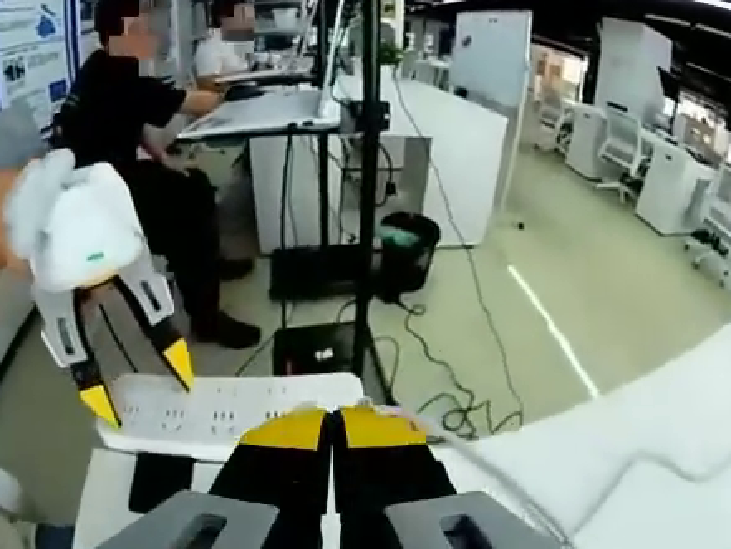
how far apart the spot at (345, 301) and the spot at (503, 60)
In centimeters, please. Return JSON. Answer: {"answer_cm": 164.3}
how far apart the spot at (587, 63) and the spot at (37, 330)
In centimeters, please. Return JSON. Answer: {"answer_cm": 690.0}
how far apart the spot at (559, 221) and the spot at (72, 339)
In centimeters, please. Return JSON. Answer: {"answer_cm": 271.1}
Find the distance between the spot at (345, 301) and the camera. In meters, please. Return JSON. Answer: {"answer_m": 1.521}
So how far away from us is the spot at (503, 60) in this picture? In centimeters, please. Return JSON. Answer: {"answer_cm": 166.4}
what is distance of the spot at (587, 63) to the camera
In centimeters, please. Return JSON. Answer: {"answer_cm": 394.7}
